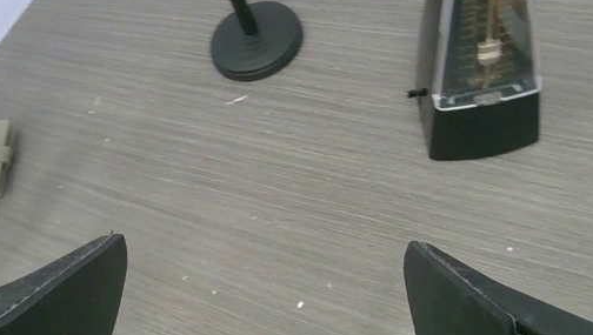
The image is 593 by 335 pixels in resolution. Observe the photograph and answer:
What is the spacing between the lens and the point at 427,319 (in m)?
0.13

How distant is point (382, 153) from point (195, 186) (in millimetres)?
188

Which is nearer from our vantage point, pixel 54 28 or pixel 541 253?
pixel 541 253

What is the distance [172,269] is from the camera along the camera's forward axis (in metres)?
0.47

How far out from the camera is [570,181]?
42.3cm

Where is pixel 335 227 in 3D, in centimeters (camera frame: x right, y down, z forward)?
(3.4, 5.4, 45.1)

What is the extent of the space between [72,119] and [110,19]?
0.548ft

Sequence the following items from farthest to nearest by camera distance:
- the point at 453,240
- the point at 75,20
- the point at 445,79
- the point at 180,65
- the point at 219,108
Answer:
the point at 75,20 > the point at 180,65 > the point at 219,108 > the point at 453,240 > the point at 445,79

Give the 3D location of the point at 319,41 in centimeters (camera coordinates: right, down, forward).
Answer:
(2.4, -13.8, 57.0)

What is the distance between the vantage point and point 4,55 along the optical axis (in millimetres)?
710

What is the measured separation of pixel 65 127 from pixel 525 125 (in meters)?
0.50

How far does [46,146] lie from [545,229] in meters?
0.54

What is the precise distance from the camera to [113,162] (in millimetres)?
555

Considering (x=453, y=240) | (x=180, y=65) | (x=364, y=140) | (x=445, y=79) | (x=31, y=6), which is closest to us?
(x=445, y=79)

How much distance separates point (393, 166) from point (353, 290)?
0.12 metres

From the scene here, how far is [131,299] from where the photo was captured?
0.46 metres

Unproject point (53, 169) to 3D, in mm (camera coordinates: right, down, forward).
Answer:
(-281, 3, 572)

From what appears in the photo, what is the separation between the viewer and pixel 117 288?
5.62 inches

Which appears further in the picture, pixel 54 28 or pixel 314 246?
pixel 54 28

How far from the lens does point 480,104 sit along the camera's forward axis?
404 mm

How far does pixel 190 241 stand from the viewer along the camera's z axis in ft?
1.57

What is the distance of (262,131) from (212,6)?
0.718 feet

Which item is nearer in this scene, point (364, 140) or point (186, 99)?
point (364, 140)
